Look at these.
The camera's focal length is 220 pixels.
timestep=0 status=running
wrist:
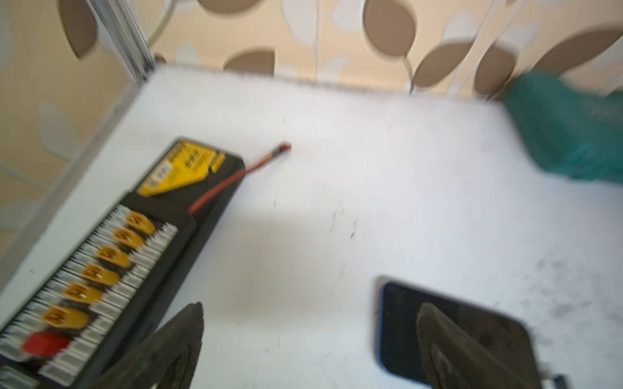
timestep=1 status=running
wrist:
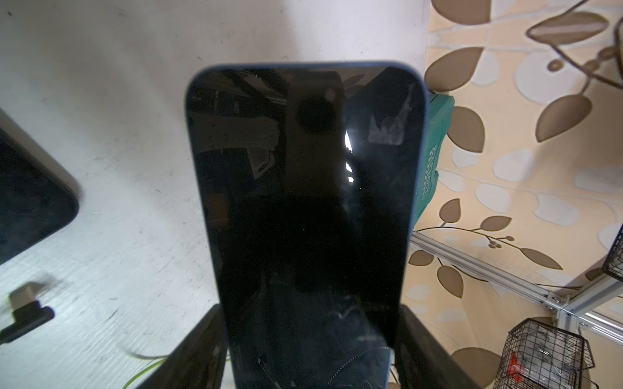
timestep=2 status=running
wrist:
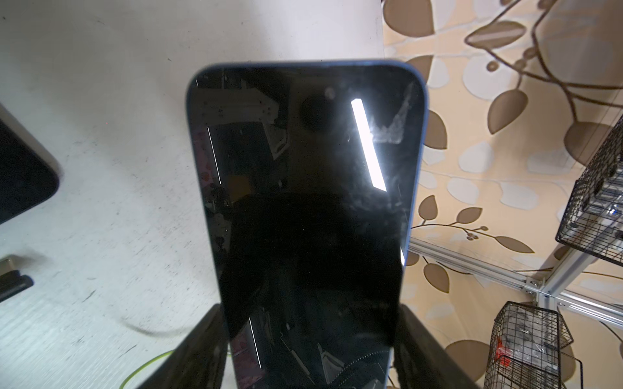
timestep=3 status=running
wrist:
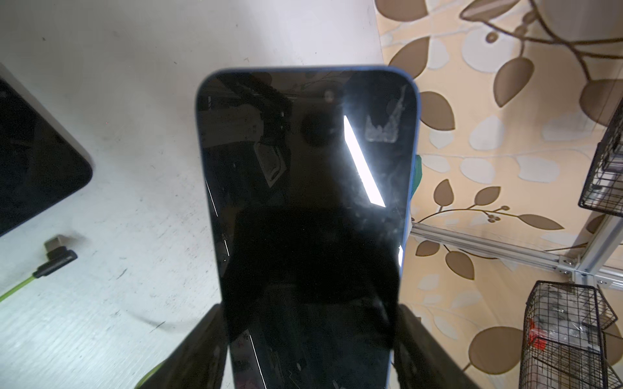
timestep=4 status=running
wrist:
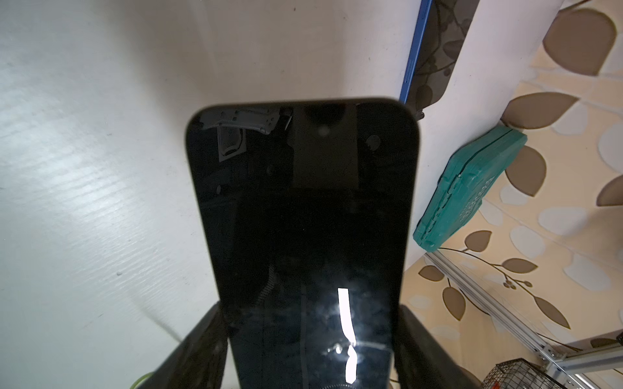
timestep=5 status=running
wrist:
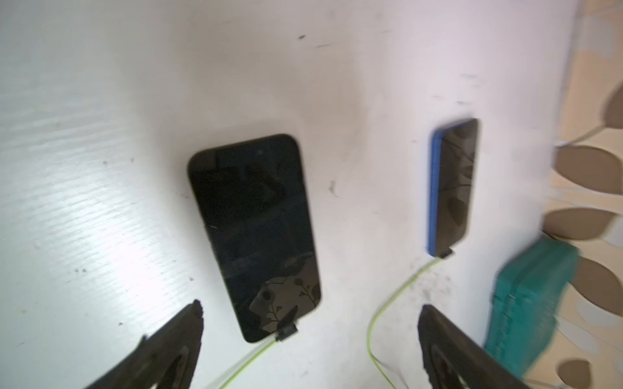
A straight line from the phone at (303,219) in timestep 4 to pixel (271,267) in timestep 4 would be 2.2 cm long.
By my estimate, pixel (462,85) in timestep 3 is 44.0 cm from the camera.
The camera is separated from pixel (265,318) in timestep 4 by 8.9 cm.
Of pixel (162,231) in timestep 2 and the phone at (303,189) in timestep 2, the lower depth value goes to the phone at (303,189) in timestep 2.
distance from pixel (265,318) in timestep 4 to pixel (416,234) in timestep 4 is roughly 50.4 cm
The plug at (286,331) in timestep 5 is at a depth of 18.7 cm.
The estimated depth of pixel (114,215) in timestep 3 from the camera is 16.7 cm.
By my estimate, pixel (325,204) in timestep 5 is 18.2 cm from the camera.
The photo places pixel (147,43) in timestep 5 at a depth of 10.9 cm.
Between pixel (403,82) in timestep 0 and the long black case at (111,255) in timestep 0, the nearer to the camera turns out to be the long black case at (111,255) in timestep 0.
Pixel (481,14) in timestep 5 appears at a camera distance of 21.4 cm.
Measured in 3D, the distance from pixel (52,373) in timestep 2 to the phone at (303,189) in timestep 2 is 21.9 cm.
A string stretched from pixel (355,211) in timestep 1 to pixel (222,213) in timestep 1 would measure 4.7 cm.
